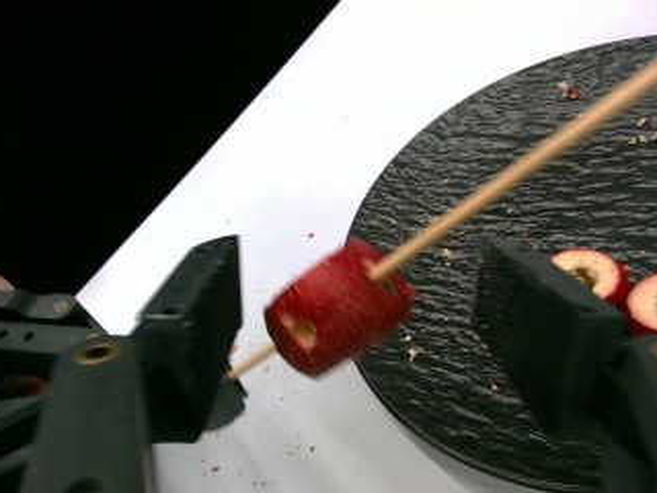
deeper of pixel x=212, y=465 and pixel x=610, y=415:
Pixel x=212, y=465.
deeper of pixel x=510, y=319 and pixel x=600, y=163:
Pixel x=600, y=163.
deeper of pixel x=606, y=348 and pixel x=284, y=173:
Pixel x=284, y=173.
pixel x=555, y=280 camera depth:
7.9 cm.
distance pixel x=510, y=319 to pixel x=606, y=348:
1.9 cm.
